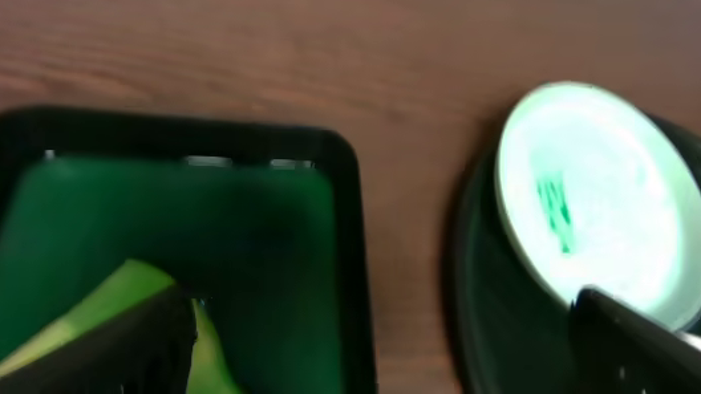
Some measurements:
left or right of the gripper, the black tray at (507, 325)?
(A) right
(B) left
A
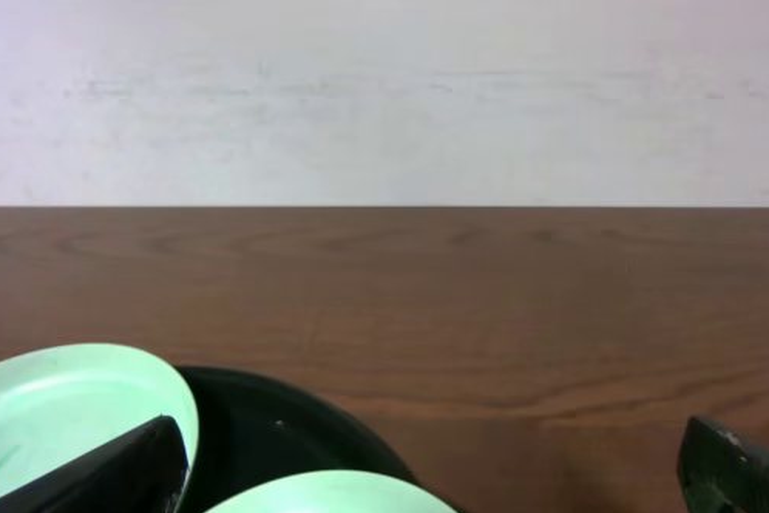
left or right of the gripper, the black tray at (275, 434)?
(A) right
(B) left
B
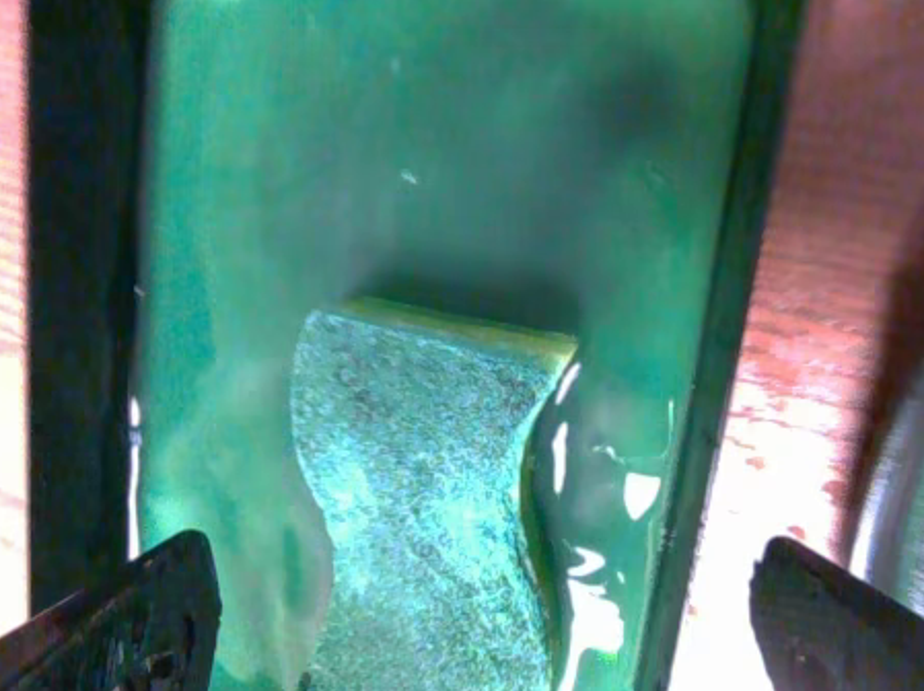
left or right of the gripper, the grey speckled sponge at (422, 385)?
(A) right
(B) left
B
